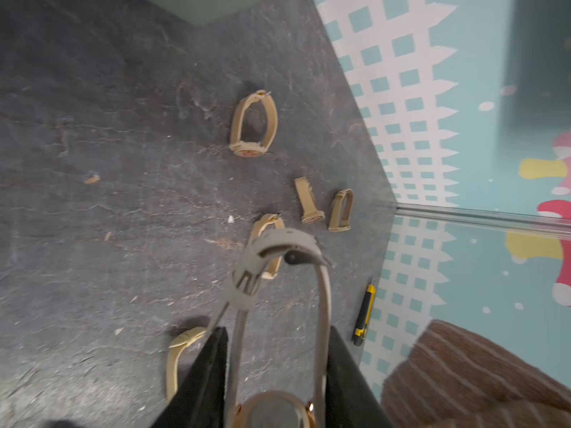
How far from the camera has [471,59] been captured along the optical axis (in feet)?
1.22

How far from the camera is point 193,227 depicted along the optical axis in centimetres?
22.7

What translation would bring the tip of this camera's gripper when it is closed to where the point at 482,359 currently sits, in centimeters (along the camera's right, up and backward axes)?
(12.7, -3.7, -6.1)

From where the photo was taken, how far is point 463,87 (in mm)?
415

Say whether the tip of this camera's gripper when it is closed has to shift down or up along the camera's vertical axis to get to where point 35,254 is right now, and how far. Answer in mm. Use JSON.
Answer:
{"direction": "up", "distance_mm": 24}

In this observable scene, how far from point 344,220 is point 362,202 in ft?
0.41

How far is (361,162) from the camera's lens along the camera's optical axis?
0.52 metres

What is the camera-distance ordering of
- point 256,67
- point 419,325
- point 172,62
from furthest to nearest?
point 419,325
point 256,67
point 172,62

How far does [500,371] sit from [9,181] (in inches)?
12.07

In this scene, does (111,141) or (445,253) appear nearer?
(111,141)

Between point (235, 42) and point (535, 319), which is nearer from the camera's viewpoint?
point (235, 42)

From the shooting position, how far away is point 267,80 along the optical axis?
278 millimetres

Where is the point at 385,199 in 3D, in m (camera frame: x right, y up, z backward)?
(0.276, 0.040, -0.681)

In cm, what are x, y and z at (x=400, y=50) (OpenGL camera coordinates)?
(18.5, 25.0, -39.2)

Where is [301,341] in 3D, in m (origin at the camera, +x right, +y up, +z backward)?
(0.025, -0.200, -0.408)

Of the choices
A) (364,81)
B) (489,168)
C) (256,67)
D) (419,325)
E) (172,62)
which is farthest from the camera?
(419,325)

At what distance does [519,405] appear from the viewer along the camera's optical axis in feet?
0.45

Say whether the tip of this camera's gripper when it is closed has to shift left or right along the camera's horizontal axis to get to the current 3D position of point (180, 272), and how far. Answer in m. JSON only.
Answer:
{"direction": "left", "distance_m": 0.095}

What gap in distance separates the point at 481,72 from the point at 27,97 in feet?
1.78

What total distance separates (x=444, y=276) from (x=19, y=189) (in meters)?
0.87

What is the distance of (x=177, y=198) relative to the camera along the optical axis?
0.690 feet

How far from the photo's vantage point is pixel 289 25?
0.973 ft

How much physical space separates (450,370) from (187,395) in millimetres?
169

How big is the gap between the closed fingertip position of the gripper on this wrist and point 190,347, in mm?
188

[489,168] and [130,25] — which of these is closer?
[130,25]

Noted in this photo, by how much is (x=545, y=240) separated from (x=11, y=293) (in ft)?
3.13

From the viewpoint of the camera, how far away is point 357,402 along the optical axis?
63 mm
